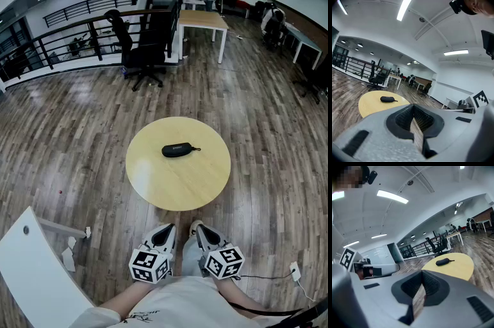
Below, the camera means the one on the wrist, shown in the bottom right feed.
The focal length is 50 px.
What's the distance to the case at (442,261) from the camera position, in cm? Around 46 cm
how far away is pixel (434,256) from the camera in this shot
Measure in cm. Around 257 cm
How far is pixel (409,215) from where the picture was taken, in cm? Around 311 cm
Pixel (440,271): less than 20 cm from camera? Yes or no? No
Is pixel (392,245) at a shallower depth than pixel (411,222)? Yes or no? No
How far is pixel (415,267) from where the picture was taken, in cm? Around 249 cm
